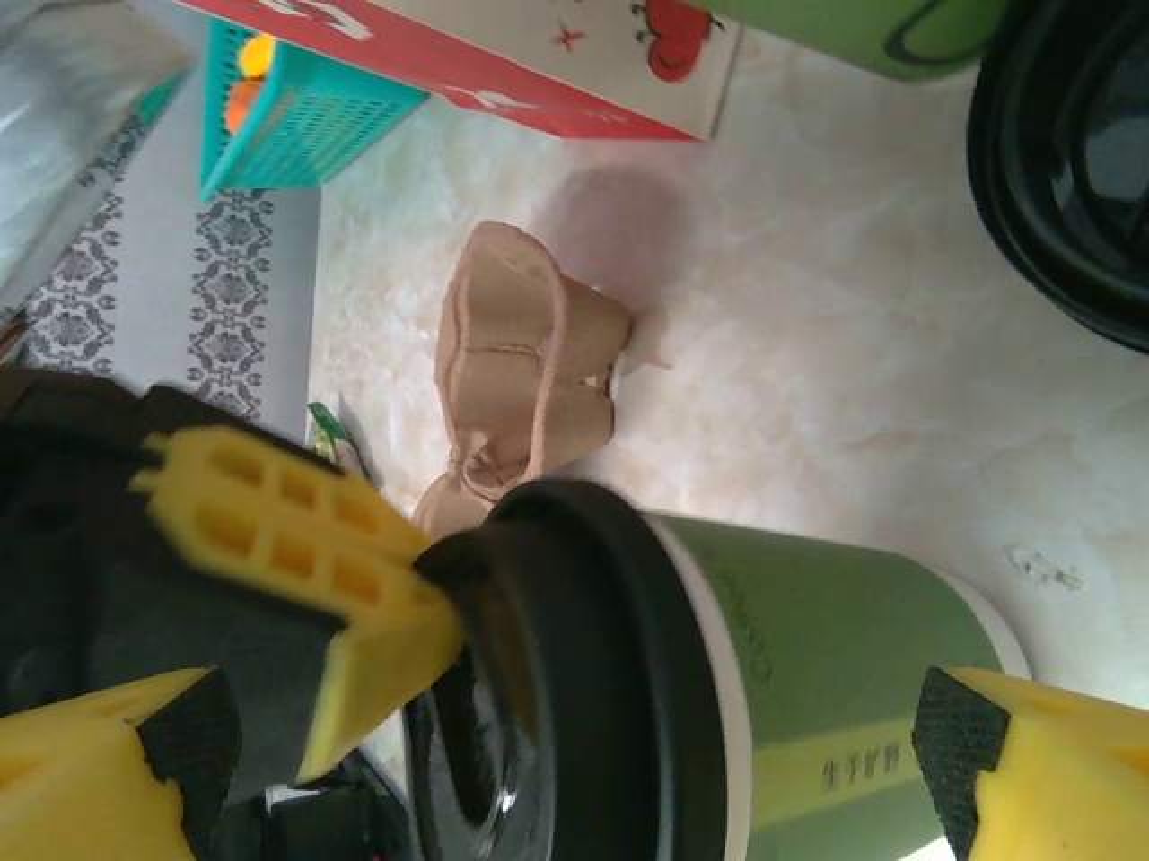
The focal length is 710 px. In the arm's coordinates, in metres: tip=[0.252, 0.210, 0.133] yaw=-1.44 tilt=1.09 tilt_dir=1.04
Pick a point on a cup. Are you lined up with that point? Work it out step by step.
Cup: at (835, 691)
Where the gripper would land if lowered vertically: (623, 697)
Gap right in the picture ≈ 0.003 m
Gap up in the picture ≈ -0.004 m
Picture right, in the arm's axes = (cos(yaw), sin(yaw)) = (cos(-1.44), sin(-1.44)) = (0.130, -0.991)
Picture up, in the arm's axes = (-sin(yaw), cos(yaw)) = (0.991, 0.130)
Move = gap right × picture right + gap up × picture up = 0.003 × (0.130, -0.991) + (-0.004) × (0.991, 0.130) = (-0.004, -0.003) m
New position = tip + move = (0.252, 0.210) + (-0.004, -0.003) = (0.248, 0.207) m
Distance to move = √((-0.004)² + (-0.003)²) = 0.005 m
Lined up (within 0.02 m)? 0.005 < 0.02, so yes
